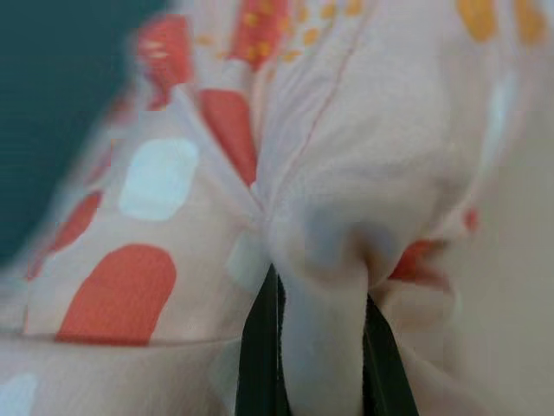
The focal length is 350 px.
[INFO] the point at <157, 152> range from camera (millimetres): 113
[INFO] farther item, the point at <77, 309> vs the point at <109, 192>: point at <109, 192>
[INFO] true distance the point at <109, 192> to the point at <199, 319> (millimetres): 51
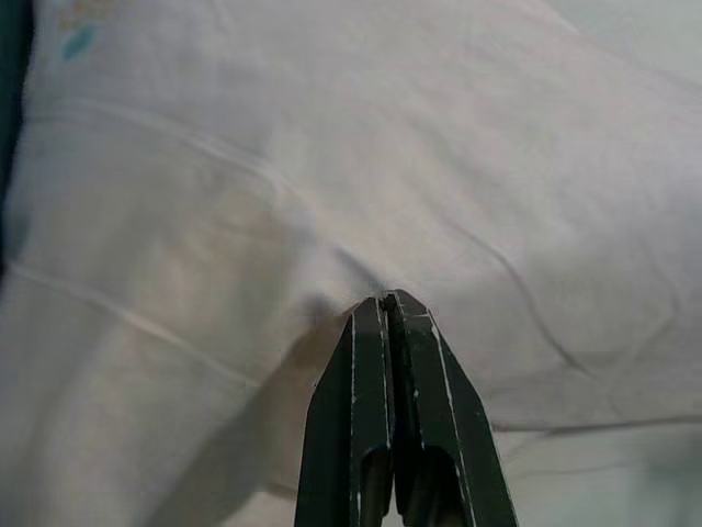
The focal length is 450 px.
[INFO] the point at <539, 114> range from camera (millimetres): 141
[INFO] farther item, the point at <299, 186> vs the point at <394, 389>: point at <299, 186>
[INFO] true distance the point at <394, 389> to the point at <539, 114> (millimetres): 107
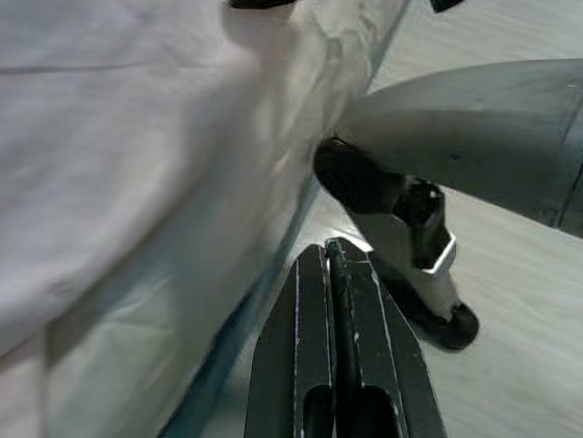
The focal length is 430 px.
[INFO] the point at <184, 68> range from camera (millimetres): 200
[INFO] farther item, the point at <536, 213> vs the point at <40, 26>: point at <536, 213>
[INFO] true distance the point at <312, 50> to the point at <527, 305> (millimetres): 570
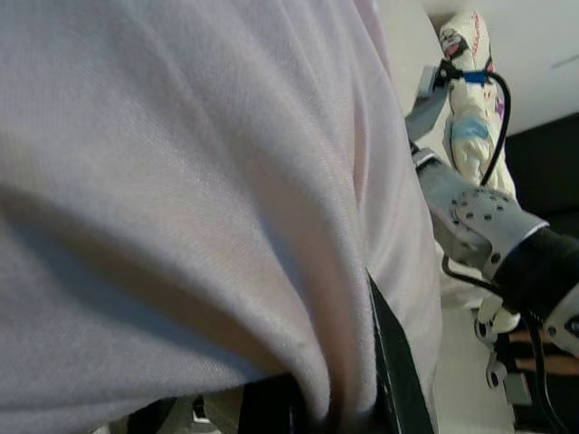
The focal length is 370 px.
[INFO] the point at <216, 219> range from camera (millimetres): 60
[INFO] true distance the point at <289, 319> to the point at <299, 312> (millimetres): 3
